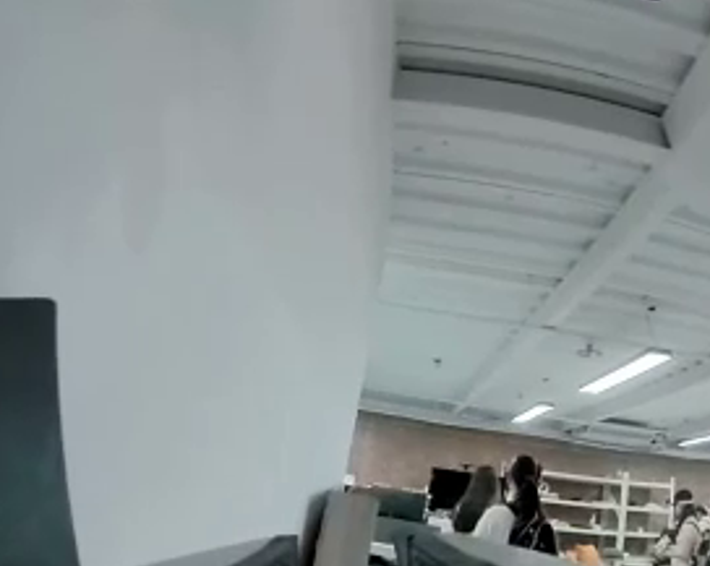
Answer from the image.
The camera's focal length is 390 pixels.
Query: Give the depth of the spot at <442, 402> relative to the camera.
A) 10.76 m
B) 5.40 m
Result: B
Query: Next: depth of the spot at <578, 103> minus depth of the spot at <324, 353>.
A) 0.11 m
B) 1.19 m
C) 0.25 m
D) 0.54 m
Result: D
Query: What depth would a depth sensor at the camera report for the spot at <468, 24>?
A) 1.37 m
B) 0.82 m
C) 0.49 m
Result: A
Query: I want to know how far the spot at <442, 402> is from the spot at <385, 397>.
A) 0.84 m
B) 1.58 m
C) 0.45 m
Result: A
